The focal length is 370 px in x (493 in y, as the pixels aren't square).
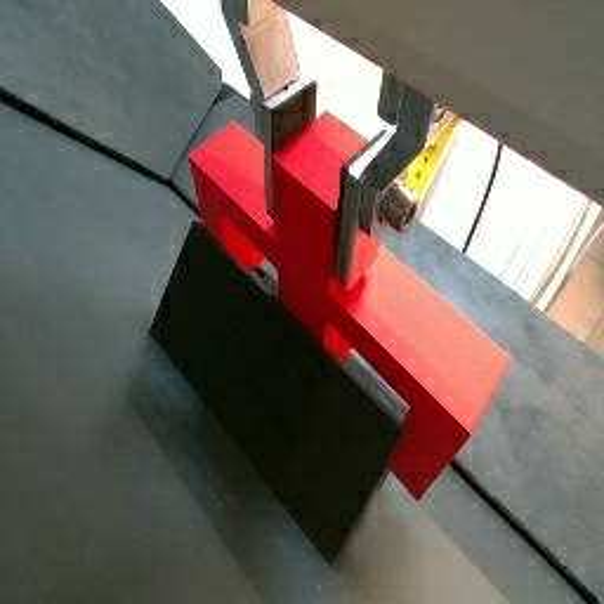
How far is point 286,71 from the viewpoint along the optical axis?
0.423 feet

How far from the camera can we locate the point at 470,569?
20.4 centimetres

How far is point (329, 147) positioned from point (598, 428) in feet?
1.220

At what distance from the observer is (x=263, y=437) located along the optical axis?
15.5 cm

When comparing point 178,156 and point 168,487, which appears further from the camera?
point 178,156

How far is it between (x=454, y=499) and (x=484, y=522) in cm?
2.9

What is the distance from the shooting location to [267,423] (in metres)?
0.155

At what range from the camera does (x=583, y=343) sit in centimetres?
39.5

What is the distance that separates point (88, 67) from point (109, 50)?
0.127 ft

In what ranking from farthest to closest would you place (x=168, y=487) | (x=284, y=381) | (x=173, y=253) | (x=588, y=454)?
(x=588, y=454) → (x=173, y=253) → (x=284, y=381) → (x=168, y=487)

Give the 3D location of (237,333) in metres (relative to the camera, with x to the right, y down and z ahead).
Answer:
(-0.026, 0.010, 0.164)

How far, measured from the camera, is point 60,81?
1.213 feet

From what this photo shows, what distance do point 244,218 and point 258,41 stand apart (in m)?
0.065

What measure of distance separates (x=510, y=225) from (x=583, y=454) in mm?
276

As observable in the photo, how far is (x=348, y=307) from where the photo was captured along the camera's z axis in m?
0.143

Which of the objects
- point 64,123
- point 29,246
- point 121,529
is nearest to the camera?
point 121,529

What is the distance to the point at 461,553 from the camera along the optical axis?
214 millimetres

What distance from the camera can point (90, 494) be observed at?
3.99 inches

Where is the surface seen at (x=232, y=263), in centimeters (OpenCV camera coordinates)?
(-2.8, -1.4, 16.7)

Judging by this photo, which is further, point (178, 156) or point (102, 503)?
point (178, 156)

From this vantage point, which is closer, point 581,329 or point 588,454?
point 588,454

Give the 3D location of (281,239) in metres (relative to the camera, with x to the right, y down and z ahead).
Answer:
(-0.005, -0.020, 0.154)

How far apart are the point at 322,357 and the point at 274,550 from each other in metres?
0.055
